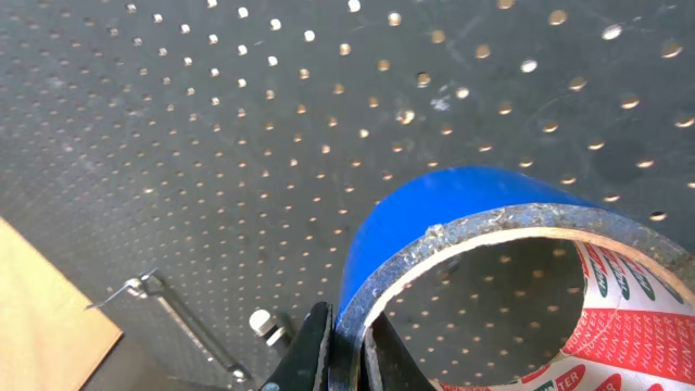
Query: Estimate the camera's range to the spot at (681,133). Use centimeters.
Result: 12.8
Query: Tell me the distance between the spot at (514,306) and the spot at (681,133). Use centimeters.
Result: 11.7
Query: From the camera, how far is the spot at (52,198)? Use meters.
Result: 0.390
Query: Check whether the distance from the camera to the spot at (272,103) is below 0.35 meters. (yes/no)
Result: yes
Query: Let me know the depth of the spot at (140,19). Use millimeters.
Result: 202
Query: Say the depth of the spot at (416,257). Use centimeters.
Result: 7.4
